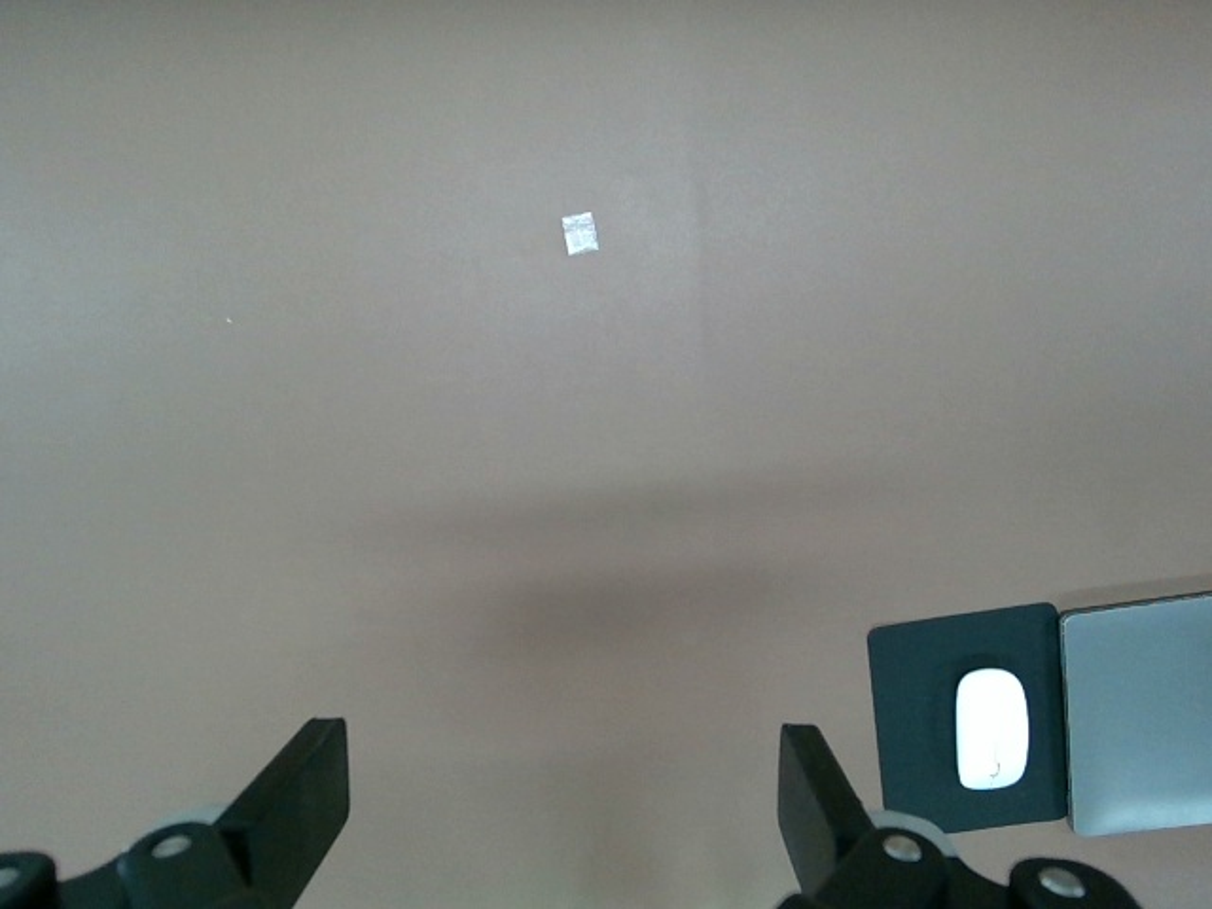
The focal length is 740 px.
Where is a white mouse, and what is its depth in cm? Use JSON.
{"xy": [991, 699], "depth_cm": 62.2}
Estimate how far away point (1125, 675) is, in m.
0.625
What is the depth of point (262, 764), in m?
0.659
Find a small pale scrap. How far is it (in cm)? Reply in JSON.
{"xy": [578, 226], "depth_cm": 57.7}
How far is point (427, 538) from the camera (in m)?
0.622
